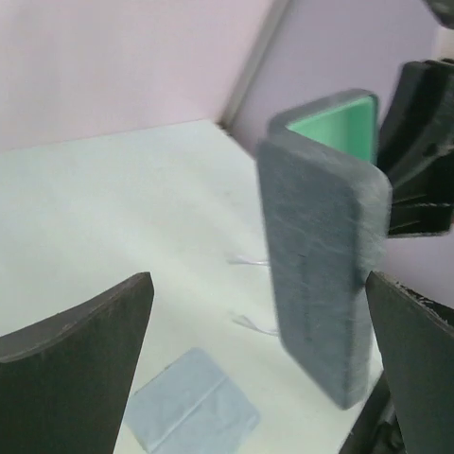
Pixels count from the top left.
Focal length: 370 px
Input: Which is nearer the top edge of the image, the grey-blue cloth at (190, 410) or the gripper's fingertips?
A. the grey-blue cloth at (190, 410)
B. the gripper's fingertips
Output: B.
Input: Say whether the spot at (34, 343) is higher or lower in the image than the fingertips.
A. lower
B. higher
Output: A.
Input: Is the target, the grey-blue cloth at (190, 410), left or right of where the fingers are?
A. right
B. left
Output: B.
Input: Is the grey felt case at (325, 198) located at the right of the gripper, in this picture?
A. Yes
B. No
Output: A.
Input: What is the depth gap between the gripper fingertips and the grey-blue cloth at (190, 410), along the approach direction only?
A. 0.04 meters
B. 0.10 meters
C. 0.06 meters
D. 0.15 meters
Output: A.
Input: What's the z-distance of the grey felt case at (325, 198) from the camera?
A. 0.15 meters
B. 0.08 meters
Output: A.
